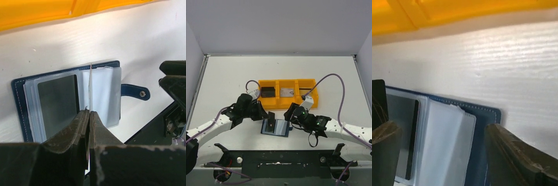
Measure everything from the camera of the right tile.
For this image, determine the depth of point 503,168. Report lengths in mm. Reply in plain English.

From the viewpoint of this photo, point 503,168 is 107 millimeters away.

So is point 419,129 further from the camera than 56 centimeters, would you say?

no

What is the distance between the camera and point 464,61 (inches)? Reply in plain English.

The estimated depth of point 464,61 from the camera is 9.3 inches.

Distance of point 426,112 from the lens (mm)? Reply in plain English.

Point 426,112 has a depth from the camera of 245 millimeters.

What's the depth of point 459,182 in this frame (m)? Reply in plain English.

The estimated depth of point 459,182 from the camera is 0.228 meters.

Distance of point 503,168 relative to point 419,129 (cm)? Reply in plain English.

The Euclidean distance from point 419,129 to point 503,168 measures 15.4 centimeters.

